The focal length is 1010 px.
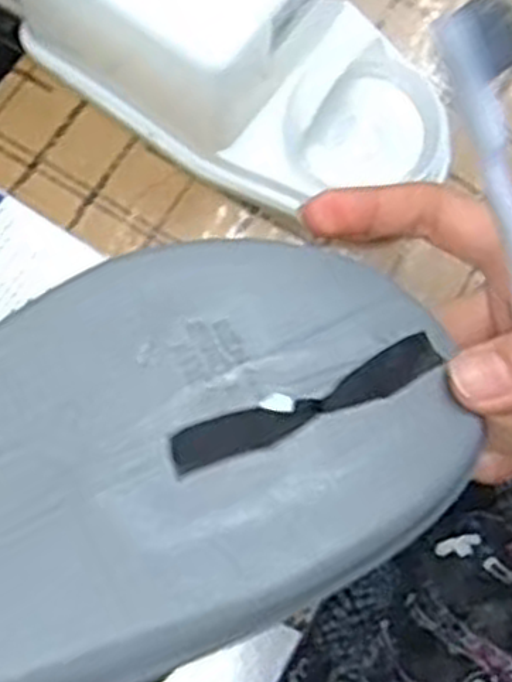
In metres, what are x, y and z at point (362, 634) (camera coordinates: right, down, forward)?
(0.046, 0.125, 0.454)

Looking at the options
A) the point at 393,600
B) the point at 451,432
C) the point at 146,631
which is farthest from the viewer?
the point at 393,600

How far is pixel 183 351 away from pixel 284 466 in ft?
0.130

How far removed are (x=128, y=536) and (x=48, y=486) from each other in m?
0.023

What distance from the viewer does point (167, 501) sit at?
24.6cm

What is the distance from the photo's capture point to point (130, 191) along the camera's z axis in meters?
0.438

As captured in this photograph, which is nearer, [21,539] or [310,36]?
[21,539]

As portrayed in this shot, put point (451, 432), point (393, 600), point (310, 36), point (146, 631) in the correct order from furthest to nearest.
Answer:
point (393, 600)
point (310, 36)
point (451, 432)
point (146, 631)

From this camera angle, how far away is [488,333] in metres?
0.315

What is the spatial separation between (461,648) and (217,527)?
0.213 m

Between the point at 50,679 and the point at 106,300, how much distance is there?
0.303 ft

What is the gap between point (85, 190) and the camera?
43.7 centimetres

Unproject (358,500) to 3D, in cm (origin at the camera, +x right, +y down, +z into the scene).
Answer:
(2.5, 3.8, 25.3)

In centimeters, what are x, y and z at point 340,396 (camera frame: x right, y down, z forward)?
(2.2, 1.4, 26.6)

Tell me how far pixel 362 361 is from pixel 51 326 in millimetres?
83

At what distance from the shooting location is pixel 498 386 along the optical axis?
0.879 feet

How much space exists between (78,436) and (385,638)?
0.793 ft

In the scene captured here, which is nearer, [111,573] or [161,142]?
[111,573]

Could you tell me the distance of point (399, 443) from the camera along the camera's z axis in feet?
0.862

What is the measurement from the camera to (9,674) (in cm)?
22.6

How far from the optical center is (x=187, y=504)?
247 millimetres

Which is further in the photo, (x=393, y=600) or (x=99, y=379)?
(x=393, y=600)

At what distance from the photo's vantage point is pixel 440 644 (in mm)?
430
